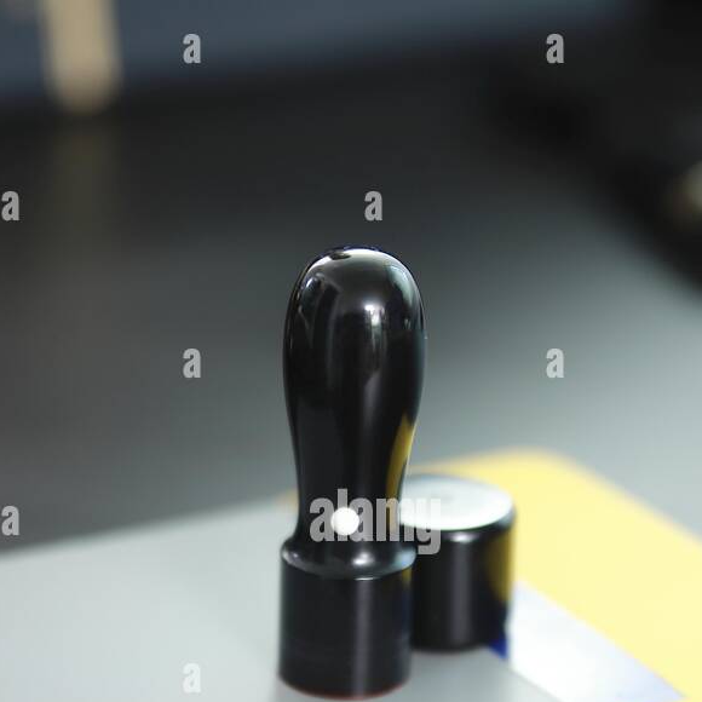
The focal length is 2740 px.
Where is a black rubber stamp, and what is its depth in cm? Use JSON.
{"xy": [350, 472], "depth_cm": 44.1}
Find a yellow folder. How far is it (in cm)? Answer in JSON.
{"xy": [669, 602], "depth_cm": 49.0}
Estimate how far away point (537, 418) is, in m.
0.586
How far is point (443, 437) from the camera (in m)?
0.577
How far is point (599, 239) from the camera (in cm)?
71.7
